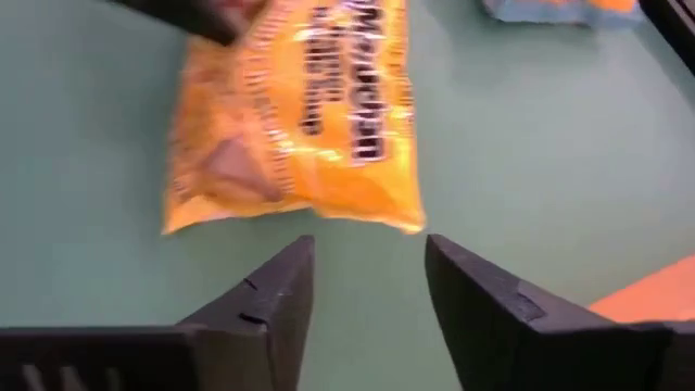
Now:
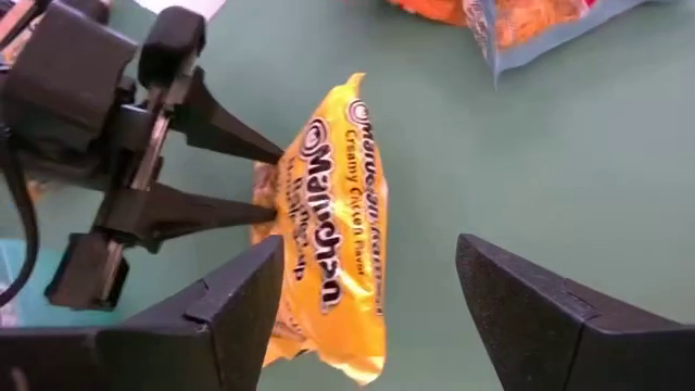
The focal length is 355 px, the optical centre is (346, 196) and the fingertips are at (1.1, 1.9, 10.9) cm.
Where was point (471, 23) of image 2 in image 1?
out of view
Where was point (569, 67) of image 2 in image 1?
[531, 44]
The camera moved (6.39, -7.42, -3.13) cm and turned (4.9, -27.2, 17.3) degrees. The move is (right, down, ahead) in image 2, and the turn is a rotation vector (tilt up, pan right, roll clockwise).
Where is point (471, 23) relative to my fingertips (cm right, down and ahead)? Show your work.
Same point in image 1: out of view, so can't triangulate
Depth by eye: about 21.3 cm
Right of the camera: about 7.6 cm
Down from the camera: about -10.5 cm
Offset = (right, down, depth) - fingertips = (7.6, -10.5, 21.3) - (1.1, 1.9, 10.9) = (6.5, -12.4, 10.4) cm
Between the fingers? no
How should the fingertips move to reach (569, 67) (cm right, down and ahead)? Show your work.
Same point in image 1: (531, 44)
Lens distortion: small
Without the rotation = (531, 44) rotated by (-4.9, 27.2, -17.3) degrees = (733, -77)
Shift in x = 733 - 569 = 164 px
Pixels from centre = 733 - 346 = 387 px
Depth = (focal length * move right - pixels from centre * move ahead) / shift = (355 * 6.39 - 387 * (-3.13)) / 164 = (2268.45 - (-1211.31)) / 164 = 3479.76 / 164 = 21.2 cm
Right of the camera: about 13.5 cm
Down from the camera: about -7.8 cm
Offset = (right, down, depth) - fingertips = (13.5, -7.8, 21.2) - (1.1, 1.9, 10.9) = (12.4, -9.7, 10.3) cm
Between the fingers? no
